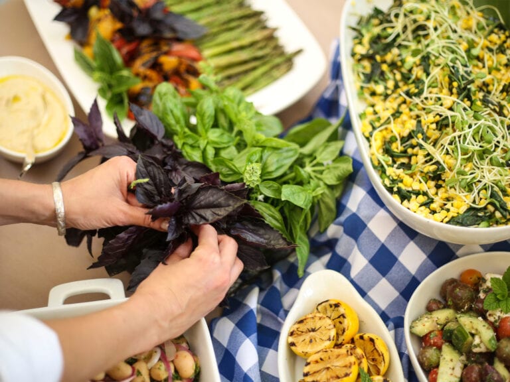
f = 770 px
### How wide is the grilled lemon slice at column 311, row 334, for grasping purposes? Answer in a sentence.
The grilled lemon slice at column 311, row 334 measures 5.6 centimeters across.

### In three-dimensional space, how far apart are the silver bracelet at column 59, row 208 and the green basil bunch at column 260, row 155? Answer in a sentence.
The 3D distance between the silver bracelet at column 59, row 208 and the green basil bunch at column 260, row 155 comes to 25.1 centimeters.

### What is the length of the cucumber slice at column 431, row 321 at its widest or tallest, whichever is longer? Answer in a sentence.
The true length of the cucumber slice at column 431, row 321, not its pixel size, is 5.6 centimeters.

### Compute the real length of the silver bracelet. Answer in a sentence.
A ruler laid along the silver bracelet would read about 6.1 centimeters.

